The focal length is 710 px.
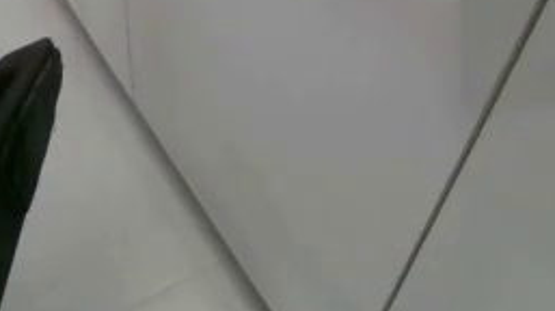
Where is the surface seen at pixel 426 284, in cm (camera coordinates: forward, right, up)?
(40.9, 8.4, -7.2)

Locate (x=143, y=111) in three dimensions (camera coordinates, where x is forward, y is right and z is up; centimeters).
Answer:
(81.3, -15.4, 5.2)

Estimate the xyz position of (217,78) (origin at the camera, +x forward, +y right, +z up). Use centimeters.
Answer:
(58.7, -5.1, 6.4)

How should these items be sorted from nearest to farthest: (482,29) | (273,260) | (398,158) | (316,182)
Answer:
(482,29) < (398,158) < (316,182) < (273,260)

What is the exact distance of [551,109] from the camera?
10.47 inches

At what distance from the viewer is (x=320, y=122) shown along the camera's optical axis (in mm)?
449

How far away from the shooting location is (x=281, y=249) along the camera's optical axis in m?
0.612

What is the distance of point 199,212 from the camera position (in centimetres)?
83.6

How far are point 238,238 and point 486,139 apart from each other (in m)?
0.427

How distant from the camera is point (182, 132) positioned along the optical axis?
729mm

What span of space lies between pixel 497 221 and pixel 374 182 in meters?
0.102

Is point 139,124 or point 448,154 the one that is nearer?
point 448,154

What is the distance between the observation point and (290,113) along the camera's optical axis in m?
0.485

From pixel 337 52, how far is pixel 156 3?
11.71 inches

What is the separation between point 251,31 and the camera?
48.7 cm

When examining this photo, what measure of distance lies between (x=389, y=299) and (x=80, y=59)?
2.076 feet

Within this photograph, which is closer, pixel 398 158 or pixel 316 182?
pixel 398 158

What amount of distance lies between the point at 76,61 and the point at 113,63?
5.49 inches

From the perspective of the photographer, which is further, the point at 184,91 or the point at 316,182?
the point at 184,91

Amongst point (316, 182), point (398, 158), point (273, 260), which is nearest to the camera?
point (398, 158)

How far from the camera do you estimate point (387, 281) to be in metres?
0.455

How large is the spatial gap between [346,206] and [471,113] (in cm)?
16.6

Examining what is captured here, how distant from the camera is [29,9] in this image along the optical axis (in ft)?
3.269
